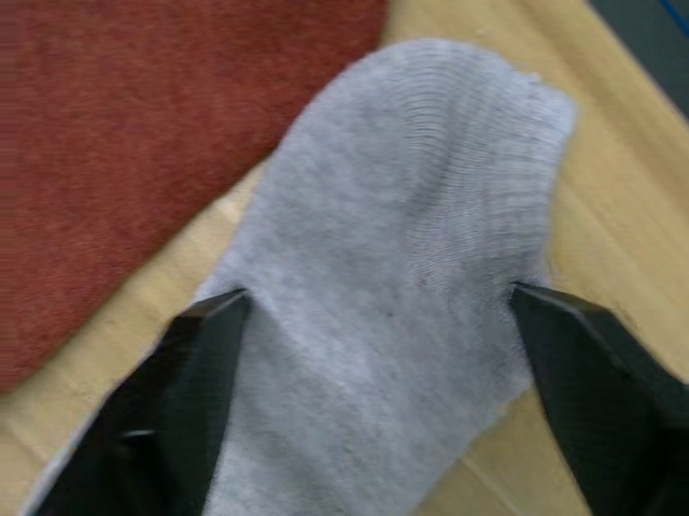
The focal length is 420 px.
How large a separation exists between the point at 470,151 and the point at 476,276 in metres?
0.03

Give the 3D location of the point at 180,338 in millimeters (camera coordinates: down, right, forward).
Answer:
(15, -29, 74)

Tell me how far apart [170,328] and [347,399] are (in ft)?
0.17

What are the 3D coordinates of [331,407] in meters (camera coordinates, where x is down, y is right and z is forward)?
(0.039, -0.004, 0.108)

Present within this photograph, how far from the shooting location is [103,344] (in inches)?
4.57

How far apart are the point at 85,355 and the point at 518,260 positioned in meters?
0.12

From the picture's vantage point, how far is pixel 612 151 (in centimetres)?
12.3

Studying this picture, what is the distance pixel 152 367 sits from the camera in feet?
0.22

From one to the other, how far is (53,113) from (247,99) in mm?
49

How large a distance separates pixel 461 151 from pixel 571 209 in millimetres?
41

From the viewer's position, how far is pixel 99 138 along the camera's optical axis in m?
0.11

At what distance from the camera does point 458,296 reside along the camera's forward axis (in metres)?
0.11

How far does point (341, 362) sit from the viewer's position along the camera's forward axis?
0.11 meters

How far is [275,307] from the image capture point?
107 millimetres

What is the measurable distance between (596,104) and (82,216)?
0.15 m

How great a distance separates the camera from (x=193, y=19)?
106mm

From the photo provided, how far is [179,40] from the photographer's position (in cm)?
10.6

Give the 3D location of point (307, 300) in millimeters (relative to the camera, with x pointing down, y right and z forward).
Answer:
(11, -10, 109)
